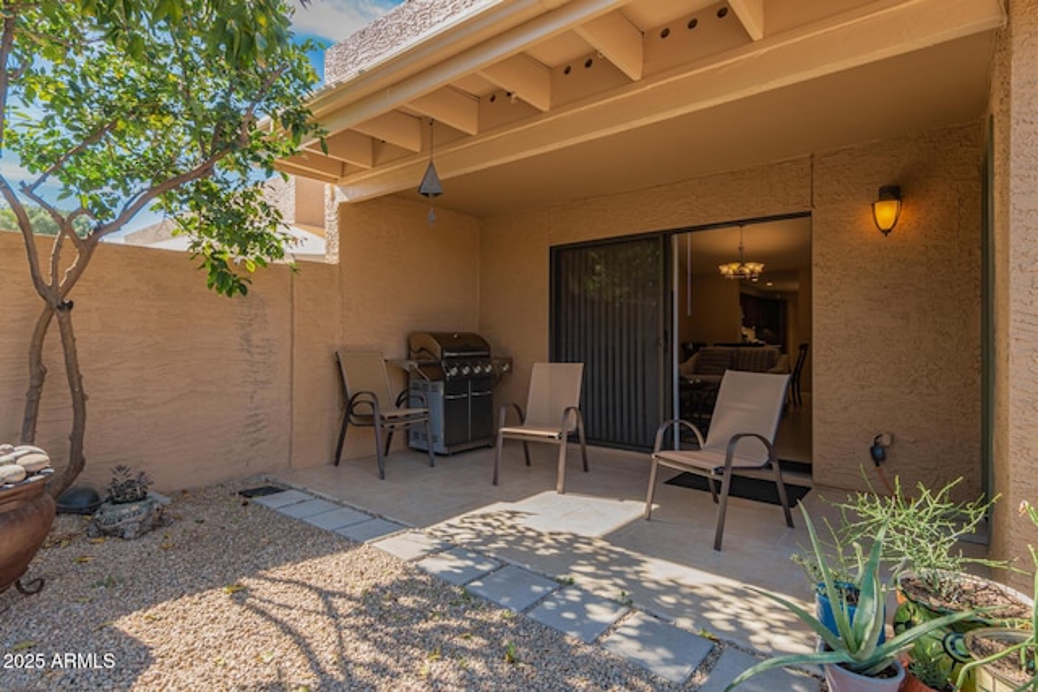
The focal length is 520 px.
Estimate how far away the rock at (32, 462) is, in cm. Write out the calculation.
Endpoints: (15, 464), (50, 458)
Physical span ≈ 16.7 cm
Apparent span = √((50 - 15)² + (464 - 458)²) = 36 px
Depth = focal length · physical span / apparent span = 520 · 16.7 / 36 = 241.2 cm
